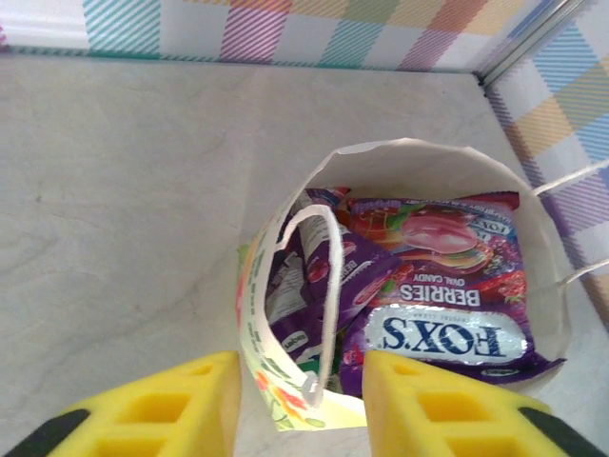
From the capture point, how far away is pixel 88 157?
0.432m

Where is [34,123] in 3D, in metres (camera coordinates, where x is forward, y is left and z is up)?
(0.424, 0.303, 0.122)

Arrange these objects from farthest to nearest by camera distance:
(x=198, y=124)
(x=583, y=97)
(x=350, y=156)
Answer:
(x=583, y=97) → (x=198, y=124) → (x=350, y=156)

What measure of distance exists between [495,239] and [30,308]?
41.4cm

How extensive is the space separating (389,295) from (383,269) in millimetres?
17

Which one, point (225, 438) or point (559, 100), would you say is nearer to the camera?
point (225, 438)

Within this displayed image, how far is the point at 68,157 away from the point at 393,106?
51.0cm

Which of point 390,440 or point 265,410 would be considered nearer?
point 390,440

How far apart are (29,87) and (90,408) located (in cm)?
51.0

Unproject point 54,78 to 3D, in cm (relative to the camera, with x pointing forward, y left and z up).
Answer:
(45.3, 29.9, 18.5)

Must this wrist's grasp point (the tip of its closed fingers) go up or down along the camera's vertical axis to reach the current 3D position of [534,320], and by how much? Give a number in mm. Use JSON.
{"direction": "down", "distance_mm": 31}

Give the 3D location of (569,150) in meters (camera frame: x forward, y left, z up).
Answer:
(0.721, -0.527, 0.154)

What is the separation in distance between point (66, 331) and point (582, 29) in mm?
931

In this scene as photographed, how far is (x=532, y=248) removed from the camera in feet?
0.943

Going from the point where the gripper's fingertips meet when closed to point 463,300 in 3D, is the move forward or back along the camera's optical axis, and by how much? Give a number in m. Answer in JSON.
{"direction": "forward", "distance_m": 0.152}

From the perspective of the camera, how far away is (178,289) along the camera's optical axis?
1.352 ft

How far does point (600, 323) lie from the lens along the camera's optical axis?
0.641 metres

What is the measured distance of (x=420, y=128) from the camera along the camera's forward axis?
663 millimetres

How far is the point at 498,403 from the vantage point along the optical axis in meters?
0.064

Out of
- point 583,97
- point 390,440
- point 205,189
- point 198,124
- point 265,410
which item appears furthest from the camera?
point 583,97

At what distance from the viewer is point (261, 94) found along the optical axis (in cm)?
56.1

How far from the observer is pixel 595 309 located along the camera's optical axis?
0.650 meters

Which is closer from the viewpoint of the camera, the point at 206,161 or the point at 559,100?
the point at 206,161

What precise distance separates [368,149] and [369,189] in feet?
0.272

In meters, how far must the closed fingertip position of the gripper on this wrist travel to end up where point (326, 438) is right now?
0.372

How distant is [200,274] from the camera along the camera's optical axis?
427mm

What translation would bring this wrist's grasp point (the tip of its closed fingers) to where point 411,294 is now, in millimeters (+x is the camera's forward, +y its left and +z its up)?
(154, -74, -8)
